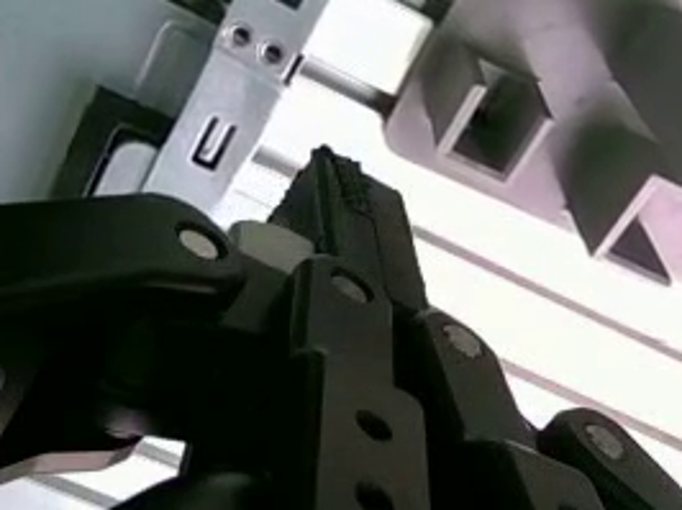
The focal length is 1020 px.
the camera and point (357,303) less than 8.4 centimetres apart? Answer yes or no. no
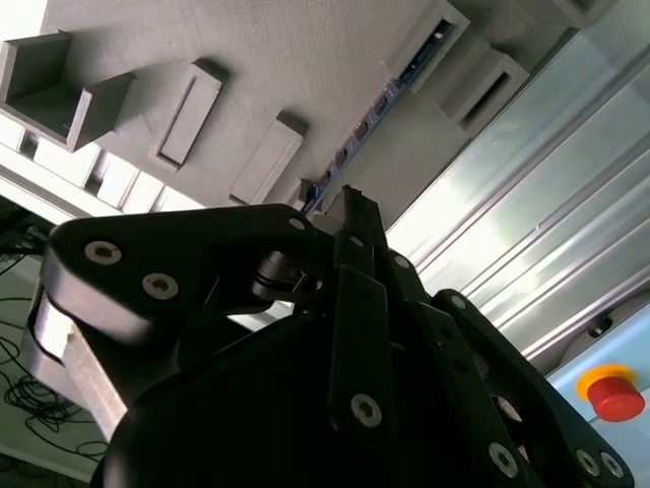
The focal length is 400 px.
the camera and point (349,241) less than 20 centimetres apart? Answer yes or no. yes
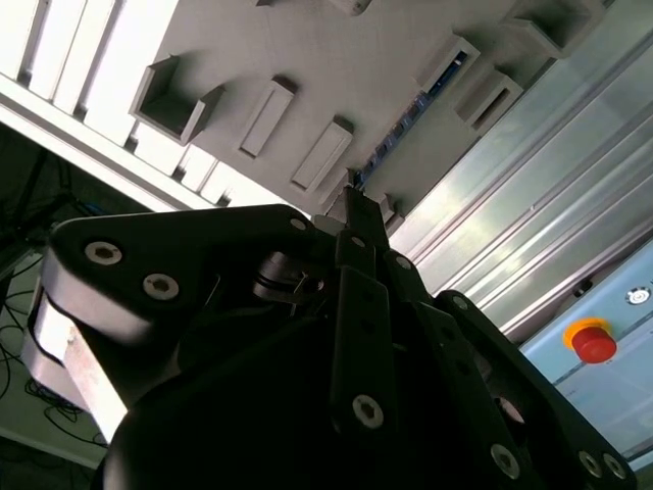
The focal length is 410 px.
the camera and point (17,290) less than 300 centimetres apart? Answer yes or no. yes
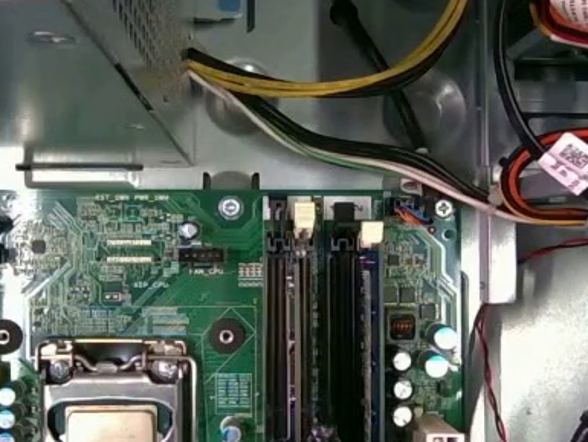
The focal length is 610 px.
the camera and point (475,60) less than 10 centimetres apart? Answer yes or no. no
